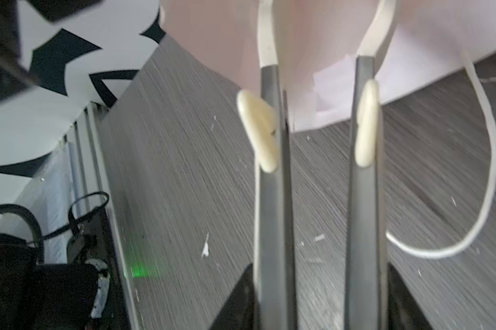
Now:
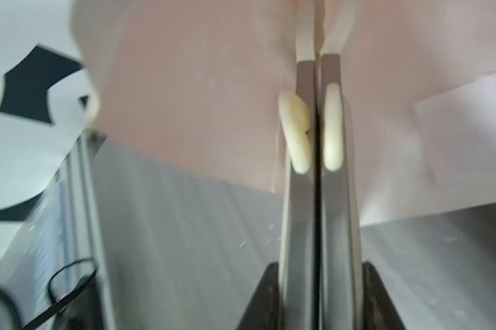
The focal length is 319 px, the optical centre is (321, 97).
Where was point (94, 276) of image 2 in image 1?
[104, 206]
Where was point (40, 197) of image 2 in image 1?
[48, 156]
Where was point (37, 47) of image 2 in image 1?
[62, 30]
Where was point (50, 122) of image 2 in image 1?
[64, 93]
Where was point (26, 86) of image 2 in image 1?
[48, 62]
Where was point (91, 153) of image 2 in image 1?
[97, 119]
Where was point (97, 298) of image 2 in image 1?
[106, 221]
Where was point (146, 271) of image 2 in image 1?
[146, 198]
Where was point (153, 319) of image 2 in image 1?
[151, 228]
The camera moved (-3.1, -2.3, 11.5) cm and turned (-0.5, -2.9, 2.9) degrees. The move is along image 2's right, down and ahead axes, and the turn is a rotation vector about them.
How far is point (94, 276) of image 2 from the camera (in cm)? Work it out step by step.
Same point in image 1: (104, 206)
Lens distortion: small, but non-square pixels can throw off triangulation
Depth ~ 32.0 cm
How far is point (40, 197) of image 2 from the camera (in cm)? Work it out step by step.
Same point in image 1: (48, 156)
Lens distortion: small, but non-square pixels can throw off triangulation
Depth ~ 47.4 cm
